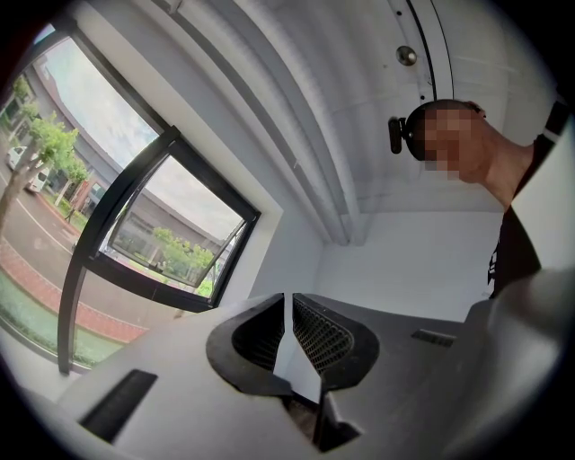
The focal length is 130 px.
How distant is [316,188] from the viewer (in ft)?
3.388

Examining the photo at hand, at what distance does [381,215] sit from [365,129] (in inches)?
45.19

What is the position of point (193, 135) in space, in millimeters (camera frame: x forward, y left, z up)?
(630, 568, 570)

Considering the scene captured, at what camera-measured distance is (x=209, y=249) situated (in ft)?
3.573

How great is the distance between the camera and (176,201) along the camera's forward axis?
2.688 feet

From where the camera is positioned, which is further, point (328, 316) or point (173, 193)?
point (173, 193)

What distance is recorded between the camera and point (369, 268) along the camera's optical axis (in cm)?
139.8

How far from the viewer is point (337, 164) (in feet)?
2.657

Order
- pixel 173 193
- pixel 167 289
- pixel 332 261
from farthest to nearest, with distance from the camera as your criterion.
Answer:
pixel 332 261 > pixel 173 193 > pixel 167 289

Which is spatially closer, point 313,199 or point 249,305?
point 249,305

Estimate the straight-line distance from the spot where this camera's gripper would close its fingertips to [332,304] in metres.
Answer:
0.036

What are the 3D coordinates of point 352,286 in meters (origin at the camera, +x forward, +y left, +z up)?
(1.396, -0.750, -0.658)

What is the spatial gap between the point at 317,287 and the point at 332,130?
5.292ft

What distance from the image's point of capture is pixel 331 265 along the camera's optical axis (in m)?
1.677

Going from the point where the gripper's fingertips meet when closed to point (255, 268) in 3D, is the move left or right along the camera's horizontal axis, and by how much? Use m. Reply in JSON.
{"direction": "left", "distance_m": 0.221}

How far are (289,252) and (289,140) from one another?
0.849 metres

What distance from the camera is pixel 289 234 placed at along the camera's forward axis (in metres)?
1.154

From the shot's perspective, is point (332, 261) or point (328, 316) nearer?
point (328, 316)

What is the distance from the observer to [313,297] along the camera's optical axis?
3.72 inches

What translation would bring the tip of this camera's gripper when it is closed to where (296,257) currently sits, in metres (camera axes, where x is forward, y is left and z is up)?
(1.132, -0.076, -0.214)

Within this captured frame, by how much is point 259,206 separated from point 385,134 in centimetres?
175.9

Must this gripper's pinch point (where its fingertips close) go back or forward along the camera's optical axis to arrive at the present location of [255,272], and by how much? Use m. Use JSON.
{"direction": "forward", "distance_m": 0.756}

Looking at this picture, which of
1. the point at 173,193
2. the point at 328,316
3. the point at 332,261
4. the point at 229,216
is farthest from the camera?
the point at 332,261

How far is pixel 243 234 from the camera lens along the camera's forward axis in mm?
1109

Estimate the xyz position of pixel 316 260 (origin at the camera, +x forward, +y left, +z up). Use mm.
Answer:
(1663, -374, -397)

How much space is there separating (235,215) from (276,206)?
0.418 m

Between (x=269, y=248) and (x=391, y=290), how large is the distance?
1332 mm
